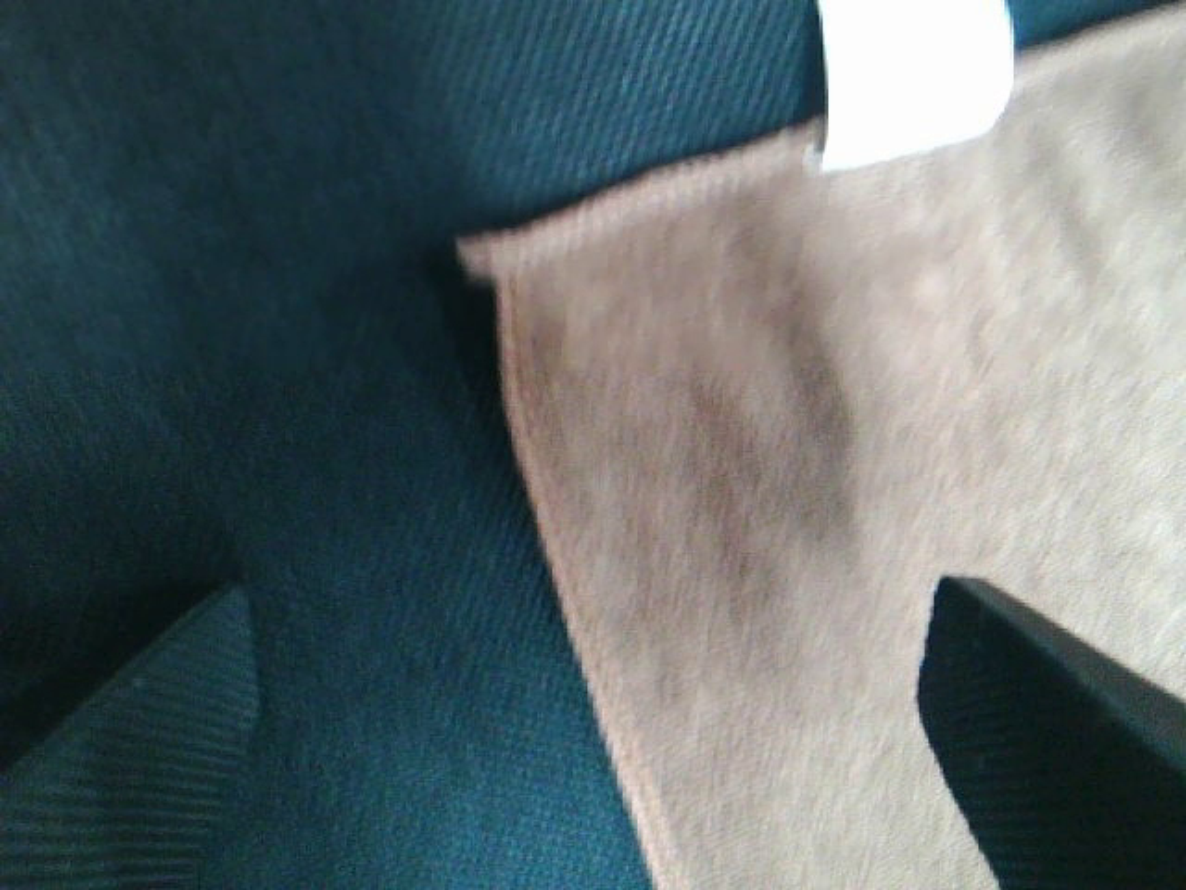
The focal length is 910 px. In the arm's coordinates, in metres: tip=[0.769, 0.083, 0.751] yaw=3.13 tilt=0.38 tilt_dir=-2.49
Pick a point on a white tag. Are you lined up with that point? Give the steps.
White tag: at (912, 76)
Going straight down, the gripper lands at: (545, 593)
Error right in the picture ~ 0.058 m
Error up in the picture ~ 0.081 m
Picture right, in the arm's axes = (cos(yaw), sin(yaw)) = (cos(3.13), sin(3.13)) = (-1.000, 0.012)
Picture up, in the arm's axes = (-sin(yaw), cos(yaw)) = (-0.012, -1.000)
Move = error right * picture right + error up * picture up = 0.058 * (-1.000, 0.012) + 0.081 * (-0.012, -1.000) = (-0.059, -0.080) m
Target = tip + move = (0.769, 0.083) + (-0.059, -0.080) = (0.710, 0.003) m
Distance to move = sqrt((-0.059)**2 + (-0.080)**2) = 0.099 m
Lined up (within 0.02 m)? 0.099 >= 0.02, so no
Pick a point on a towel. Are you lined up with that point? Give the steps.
Towel: at (742, 447)
Going straight down, the gripper lands at: (545, 593)
Error right in the picture ~ 0.033 m
Error up in the picture ~ 0.021 m
Picture right, in the arm's axes = (cos(yaw), sin(yaw)) = (cos(3.13), sin(3.13)) = (-1.000, 0.012)
Picture up, in the arm's axes = (-sin(yaw), cos(yaw)) = (-0.012, -1.000)
Move = error right * picture right + error up * picture up = 0.033 * (-1.000, 0.012) + 0.021 * (-0.012, -1.000) = (-0.033, -0.021) m
Target = tip + move = (0.769, 0.083) + (-0.033, -0.021) = (0.736, 0.062) m
Distance to move = sqrt((-0.033)**2 + (-0.021)**2) = 0.039 m
Lined up (within 0.02 m)? 0.039 >= 0.02, so no
